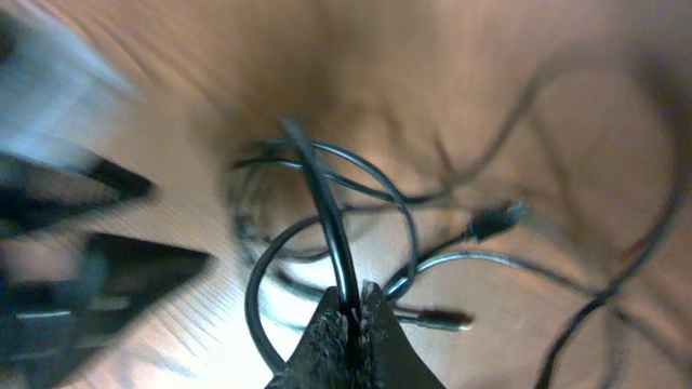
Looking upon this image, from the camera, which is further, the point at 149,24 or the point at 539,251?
the point at 149,24

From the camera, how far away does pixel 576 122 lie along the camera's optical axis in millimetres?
199

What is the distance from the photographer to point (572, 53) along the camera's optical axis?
20.1 cm

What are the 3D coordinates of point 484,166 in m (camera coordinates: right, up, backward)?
(0.085, 0.016, -0.210)

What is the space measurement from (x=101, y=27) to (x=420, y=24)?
264 millimetres

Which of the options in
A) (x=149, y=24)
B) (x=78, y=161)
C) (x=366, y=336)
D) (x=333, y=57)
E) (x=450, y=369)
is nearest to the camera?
(x=366, y=336)

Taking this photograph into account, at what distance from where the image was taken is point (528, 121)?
0.673ft

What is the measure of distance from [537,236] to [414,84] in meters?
0.12

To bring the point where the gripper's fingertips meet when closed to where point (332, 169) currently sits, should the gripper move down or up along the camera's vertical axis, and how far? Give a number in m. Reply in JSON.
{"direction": "up", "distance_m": 0.051}

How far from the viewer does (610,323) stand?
19.0 centimetres

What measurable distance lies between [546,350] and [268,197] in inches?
7.67

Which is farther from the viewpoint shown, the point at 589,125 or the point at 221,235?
the point at 221,235

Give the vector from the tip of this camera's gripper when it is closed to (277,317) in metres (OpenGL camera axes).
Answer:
(-0.045, -0.050, -0.146)

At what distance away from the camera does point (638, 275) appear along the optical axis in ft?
0.62

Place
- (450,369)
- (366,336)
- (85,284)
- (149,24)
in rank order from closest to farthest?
(366,336), (85,284), (450,369), (149,24)

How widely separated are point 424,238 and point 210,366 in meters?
0.18

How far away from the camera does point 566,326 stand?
0.20 m

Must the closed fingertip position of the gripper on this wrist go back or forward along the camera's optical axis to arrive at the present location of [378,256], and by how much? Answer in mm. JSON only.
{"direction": "forward", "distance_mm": 129}

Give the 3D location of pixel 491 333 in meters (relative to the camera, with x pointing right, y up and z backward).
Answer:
(0.087, -0.083, -0.205)

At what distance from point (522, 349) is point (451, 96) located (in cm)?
15.5

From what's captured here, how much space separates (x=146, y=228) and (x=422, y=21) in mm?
251

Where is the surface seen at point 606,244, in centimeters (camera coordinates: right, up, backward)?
(14.6, -2.9, -19.2)

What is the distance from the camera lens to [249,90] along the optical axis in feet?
0.83

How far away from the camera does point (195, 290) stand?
0.848 feet

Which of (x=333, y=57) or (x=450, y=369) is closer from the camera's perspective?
(x=450, y=369)

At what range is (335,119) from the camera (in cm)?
23.6

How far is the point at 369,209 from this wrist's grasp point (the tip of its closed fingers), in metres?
0.14
